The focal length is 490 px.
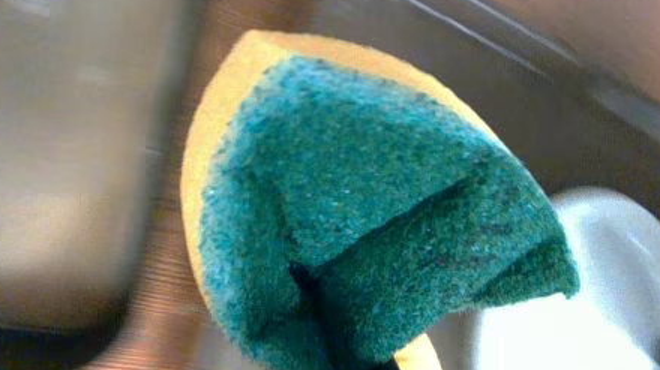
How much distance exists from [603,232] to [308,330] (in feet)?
1.028

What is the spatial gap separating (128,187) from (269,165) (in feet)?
0.553

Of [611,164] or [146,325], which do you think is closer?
[146,325]

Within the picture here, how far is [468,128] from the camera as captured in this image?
6.9cm

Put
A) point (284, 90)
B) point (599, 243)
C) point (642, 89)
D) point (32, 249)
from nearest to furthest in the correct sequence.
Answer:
point (284, 90) < point (32, 249) < point (599, 243) < point (642, 89)

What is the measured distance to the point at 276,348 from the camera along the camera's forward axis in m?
0.070

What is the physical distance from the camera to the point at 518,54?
308mm

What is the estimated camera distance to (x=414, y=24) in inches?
11.09

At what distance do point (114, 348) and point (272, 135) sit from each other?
188mm

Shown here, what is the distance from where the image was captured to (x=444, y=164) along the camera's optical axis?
0.071 m

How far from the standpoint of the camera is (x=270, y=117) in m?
0.065

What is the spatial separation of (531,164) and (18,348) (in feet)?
0.949

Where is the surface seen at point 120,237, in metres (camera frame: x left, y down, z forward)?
(0.092, 0.023, 0.215)

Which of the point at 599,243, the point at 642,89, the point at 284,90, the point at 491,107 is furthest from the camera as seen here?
the point at 642,89

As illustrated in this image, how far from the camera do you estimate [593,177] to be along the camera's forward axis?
32.9cm

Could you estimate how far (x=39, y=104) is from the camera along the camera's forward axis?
0.672ft

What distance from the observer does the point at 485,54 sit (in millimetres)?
300

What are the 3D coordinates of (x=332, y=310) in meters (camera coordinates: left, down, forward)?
(0.000, 0.020, 0.078)

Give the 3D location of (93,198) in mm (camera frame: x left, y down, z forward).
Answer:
(102, 6, 211)

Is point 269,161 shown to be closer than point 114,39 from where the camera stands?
Yes

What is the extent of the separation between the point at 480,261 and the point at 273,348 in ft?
0.108

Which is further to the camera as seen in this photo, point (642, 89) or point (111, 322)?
point (642, 89)

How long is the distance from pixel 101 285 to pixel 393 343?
6.95 inches
